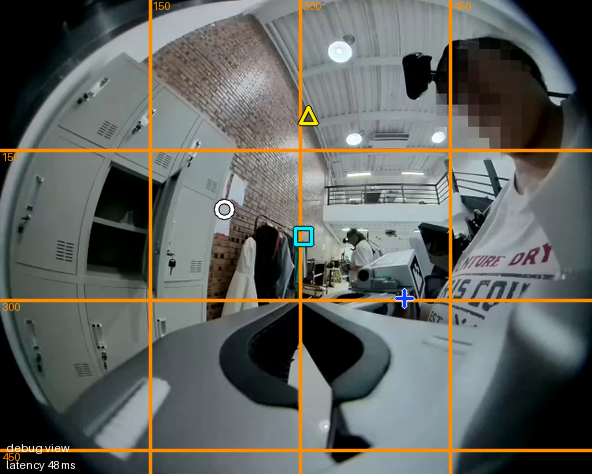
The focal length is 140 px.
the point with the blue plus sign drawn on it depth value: 0.14 metres
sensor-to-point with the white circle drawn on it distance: 1.31 metres
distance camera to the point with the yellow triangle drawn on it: 3.38 metres
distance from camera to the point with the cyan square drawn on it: 3.35 metres
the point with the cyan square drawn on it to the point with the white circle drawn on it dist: 2.25 metres
